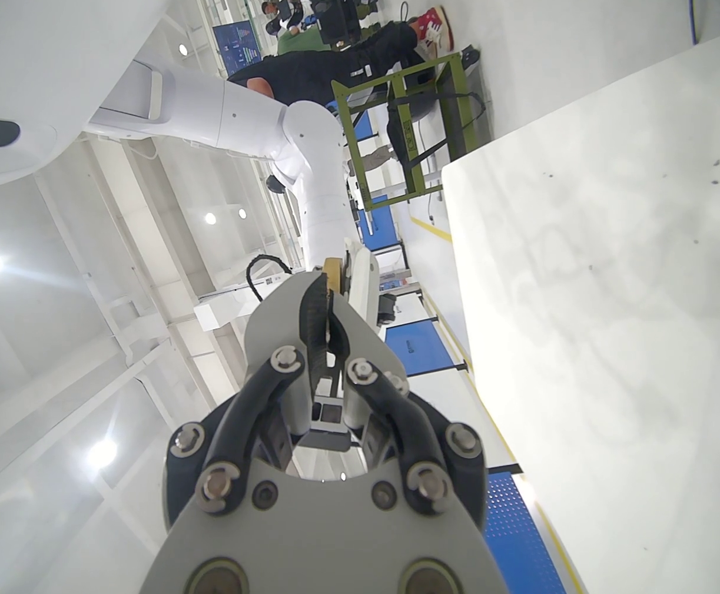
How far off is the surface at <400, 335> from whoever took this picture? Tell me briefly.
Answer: The depth of the surface at <400, 335> is 463 centimetres.
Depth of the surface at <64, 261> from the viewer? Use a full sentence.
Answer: Along the camera's viewing axis, the surface at <64, 261> is 232 centimetres out.
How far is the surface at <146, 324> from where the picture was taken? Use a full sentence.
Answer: The surface at <146, 324> appears at a camera distance of 308 centimetres.
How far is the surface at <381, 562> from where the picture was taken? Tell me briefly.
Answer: The surface at <381, 562> is at a depth of 5 centimetres.
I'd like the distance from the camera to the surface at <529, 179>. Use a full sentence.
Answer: The surface at <529, 179> has a depth from the camera of 32 centimetres.
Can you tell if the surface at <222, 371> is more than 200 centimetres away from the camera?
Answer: Yes
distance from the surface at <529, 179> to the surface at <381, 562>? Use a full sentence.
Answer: The segment joining the surface at <529, 179> and the surface at <381, 562> has a length of 37 centimetres.
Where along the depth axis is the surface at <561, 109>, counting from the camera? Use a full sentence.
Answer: The camera sees the surface at <561, 109> at a depth of 24 centimetres.
